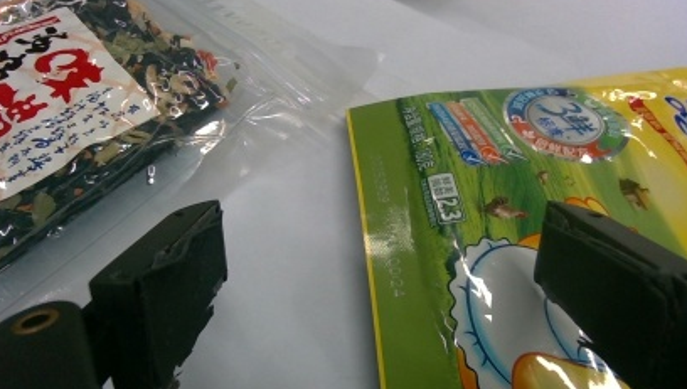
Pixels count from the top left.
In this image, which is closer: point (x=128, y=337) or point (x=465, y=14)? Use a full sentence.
Comparing point (x=128, y=337) with point (x=465, y=14), the nearer to the camera is point (x=128, y=337).
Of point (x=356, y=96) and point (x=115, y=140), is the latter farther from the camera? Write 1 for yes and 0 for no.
0
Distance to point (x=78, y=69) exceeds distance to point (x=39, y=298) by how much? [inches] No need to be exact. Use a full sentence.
How much farther point (x=78, y=69) is than point (x=39, y=298) from the camera: 1 inch.
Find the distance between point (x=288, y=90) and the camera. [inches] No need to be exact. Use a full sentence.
Point (x=288, y=90) lies at roughly 7 inches from the camera.
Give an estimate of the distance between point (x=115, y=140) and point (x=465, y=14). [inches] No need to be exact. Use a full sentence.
Measured in 3D, the distance from point (x=115, y=140) to point (x=465, y=14) is 7 inches.
